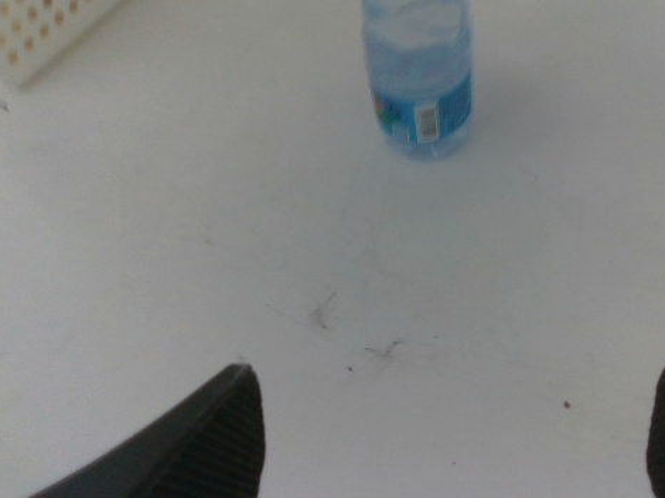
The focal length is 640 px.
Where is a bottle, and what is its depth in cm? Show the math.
Location: (420, 74)
Endpoints: (368, 74), (473, 74)
Apparent size = 473 - 368 = 105 px
True size: about 6.2 cm
Distance = focal length * true size / apparent size = 640 * 6.2 / 105 = 37.8 cm
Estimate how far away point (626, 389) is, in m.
0.35
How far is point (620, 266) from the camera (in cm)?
39.2
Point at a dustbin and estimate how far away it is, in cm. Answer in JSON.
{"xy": [33, 23], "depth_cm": 47.9}
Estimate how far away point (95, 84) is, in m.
0.51
